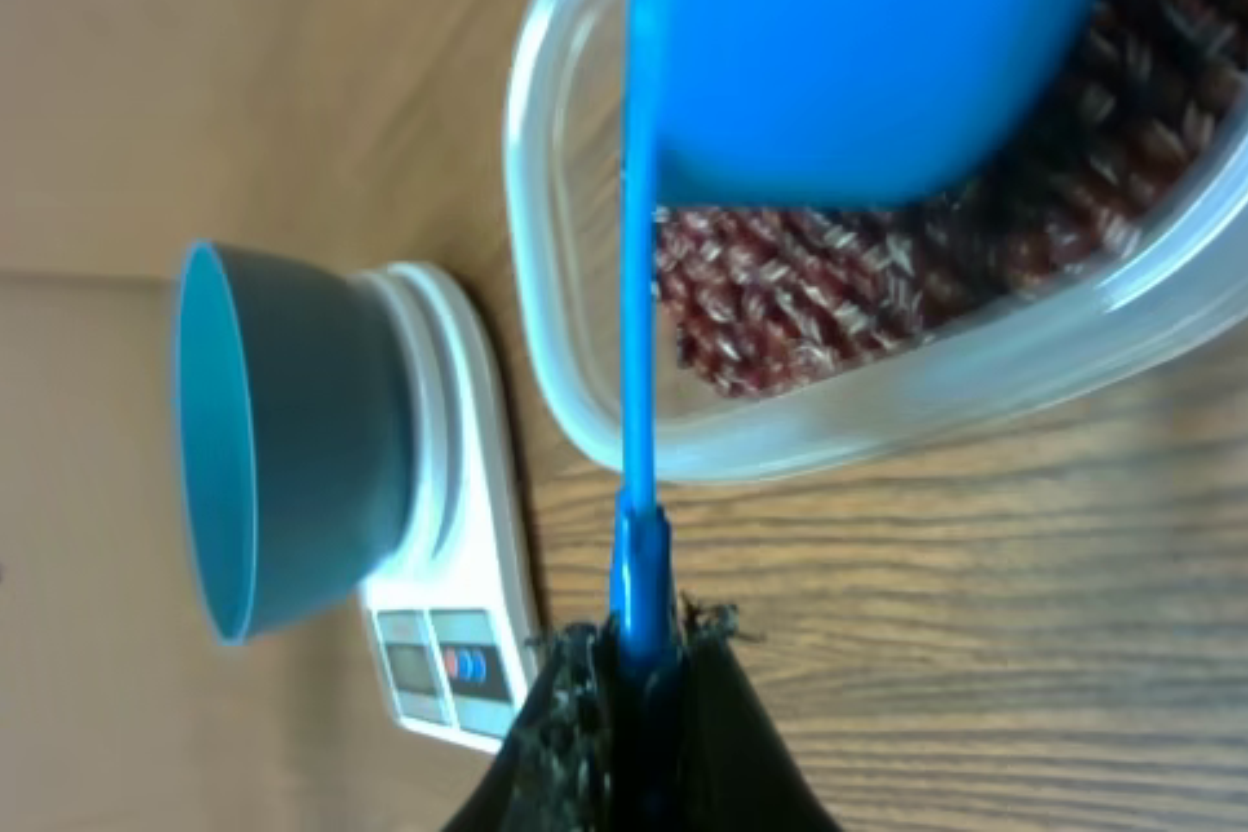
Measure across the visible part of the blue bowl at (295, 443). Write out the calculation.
Real size: about 13.9 cm
Edges: (278, 257), (310, 612)
Size in pixels = sqrt((310 - 278)^2 + (612 - 257)^2) = 356 px
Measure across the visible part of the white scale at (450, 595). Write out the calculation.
Real size: about 21.3 cm
Edges: (395, 264), (470, 744)
Size in pixels = sqrt((470 - 395)^2 + (744 - 264)^2) = 486 px
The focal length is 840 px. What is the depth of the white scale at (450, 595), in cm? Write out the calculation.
Depth = focal length * real size / size in pixels = 840 * 21.3 / 486 = 36.8 cm
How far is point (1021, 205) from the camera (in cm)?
12.9
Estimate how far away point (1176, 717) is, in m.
0.159
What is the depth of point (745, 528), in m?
0.248
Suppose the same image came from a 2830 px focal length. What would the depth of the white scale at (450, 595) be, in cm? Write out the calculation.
Depth = focal length * real size / size in pixels = 2830 * 21.3 / 486 = 124.0 cm
